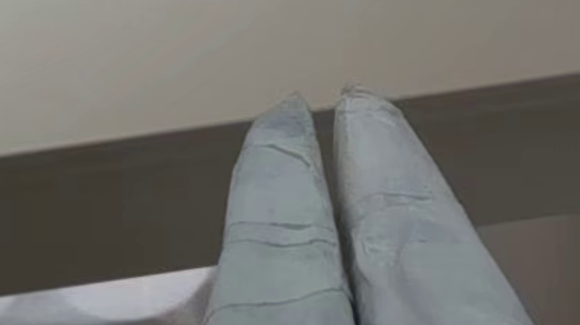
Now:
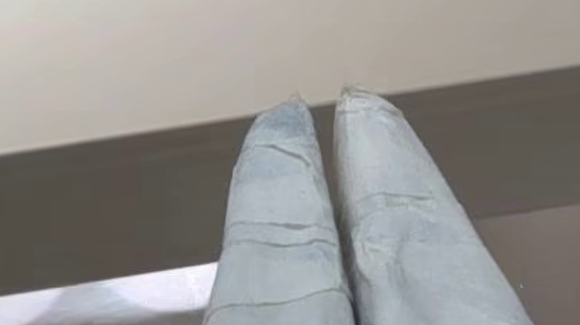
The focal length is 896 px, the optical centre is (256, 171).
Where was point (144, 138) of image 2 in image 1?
[34, 157]
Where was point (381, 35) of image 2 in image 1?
[283, 53]
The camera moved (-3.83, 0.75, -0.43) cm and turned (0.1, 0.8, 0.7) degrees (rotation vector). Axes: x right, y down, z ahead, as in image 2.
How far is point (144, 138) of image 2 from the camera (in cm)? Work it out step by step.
Match in image 1: (34, 157)
Lens distortion: small
With the camera's turn undone = (34, 157) rotated by (-0.1, -0.8, -0.7) degrees = (21, 161)
Disparity in x = 21 - 144 = -123 px
Pixels from centre = 21 - 256 = -235 px
Depth = (focal length × move right - pixels from centre × move ahead) / disparity = (896 × (-3.83) - (-235) × (-0.43)) / (-123) = (-3431.68 - 101.05) / (-123) = -3532.73 / (-123) = 28.7 cm
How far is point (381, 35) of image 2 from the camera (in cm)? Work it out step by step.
Match in image 1: (283, 53)
Lens distortion: small
With the camera's turn undone = (283, 53) rotated by (-0.1, -0.8, -0.7) degrees = (269, 54)
Disparity in x = 269 - 381 = -112 px
Pixels from centre = 269 - 256 = 13 px
Depth = (focal length × move right - pixels from centre × move ahead) / disparity = (896 × (-3.83) - 13 × (-0.43)) / (-112) = (-3431.68 - (-5.59)) / (-112) = -3426.09 / (-112) = 30.6 cm
